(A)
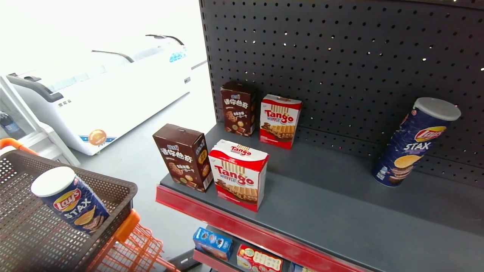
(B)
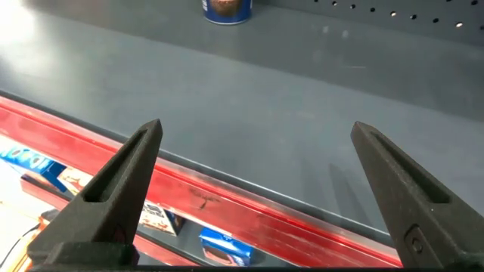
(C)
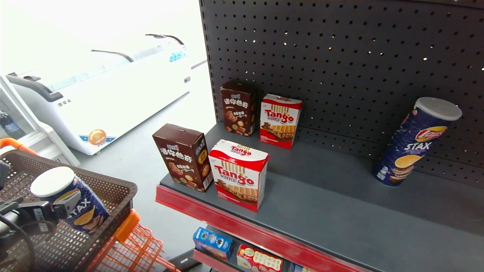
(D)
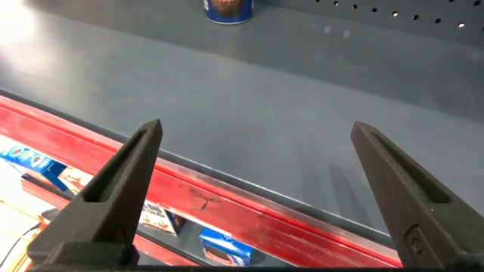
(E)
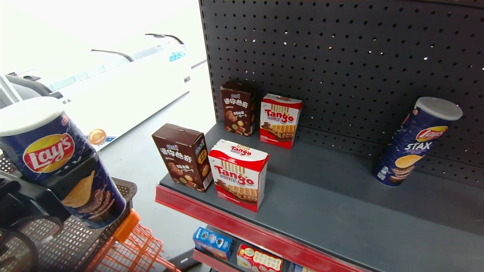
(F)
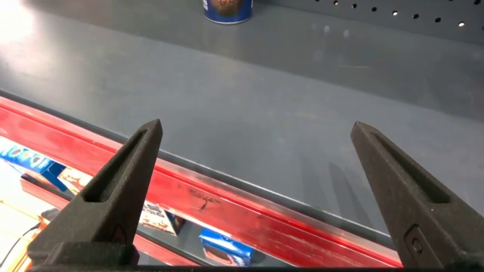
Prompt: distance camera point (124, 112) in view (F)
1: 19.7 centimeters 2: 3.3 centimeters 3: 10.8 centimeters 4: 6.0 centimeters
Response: 1

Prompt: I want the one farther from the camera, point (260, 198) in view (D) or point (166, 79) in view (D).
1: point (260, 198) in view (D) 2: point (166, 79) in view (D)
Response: 2

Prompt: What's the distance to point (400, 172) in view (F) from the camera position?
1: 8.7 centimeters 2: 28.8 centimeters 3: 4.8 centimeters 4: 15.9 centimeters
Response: 1

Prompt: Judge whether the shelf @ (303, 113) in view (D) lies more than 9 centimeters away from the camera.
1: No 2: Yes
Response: 2

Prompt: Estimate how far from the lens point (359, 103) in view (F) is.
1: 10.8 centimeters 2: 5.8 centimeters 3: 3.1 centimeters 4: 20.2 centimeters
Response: 4

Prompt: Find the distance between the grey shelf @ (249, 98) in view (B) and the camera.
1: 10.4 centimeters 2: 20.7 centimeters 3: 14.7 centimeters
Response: 2

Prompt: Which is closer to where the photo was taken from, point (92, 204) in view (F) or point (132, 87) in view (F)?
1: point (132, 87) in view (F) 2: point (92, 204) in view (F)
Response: 2

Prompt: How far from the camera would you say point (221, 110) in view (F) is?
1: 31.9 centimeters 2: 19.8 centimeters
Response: 2

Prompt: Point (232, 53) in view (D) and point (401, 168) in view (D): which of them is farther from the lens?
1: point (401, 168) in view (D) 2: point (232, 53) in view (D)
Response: 2

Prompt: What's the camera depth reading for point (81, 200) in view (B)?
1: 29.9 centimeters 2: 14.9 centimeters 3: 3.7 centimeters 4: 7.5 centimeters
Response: 4

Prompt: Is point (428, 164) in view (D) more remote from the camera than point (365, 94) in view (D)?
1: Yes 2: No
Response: 2

